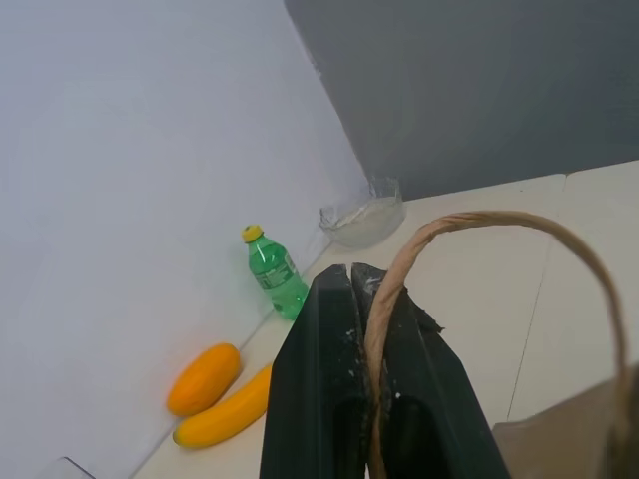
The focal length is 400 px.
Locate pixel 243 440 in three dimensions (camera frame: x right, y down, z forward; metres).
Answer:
(-0.087, 0.227, 0.448)

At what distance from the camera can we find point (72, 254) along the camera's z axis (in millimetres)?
473

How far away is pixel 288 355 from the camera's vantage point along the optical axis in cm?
6.6

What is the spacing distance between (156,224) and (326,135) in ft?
1.372

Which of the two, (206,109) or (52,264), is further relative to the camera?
(206,109)

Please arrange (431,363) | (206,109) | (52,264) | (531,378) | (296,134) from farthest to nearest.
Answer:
1. (296,134)
2. (206,109)
3. (52,264)
4. (531,378)
5. (431,363)

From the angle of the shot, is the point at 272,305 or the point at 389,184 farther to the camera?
the point at 389,184

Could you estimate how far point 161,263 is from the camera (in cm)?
54.6

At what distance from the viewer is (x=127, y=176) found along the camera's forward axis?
1.730ft

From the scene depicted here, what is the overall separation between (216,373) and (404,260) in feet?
1.641

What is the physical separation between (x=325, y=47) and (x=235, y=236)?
0.427m

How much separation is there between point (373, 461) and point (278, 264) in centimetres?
51.7

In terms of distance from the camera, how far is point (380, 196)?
83.7cm

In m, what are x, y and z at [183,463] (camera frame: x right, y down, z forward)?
(-0.161, 0.263, 0.463)

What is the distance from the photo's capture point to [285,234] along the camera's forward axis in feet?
2.344

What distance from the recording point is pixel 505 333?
39.6 cm

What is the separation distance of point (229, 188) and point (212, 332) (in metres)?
0.229

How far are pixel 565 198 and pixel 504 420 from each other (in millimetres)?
357

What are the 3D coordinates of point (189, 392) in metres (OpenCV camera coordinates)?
(-0.167, 0.194, 0.504)

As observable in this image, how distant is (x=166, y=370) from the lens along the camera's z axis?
53.0cm

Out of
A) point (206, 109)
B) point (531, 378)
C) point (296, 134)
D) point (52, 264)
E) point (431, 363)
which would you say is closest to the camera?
point (431, 363)

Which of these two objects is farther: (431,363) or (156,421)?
(156,421)

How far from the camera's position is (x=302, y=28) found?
0.777 metres
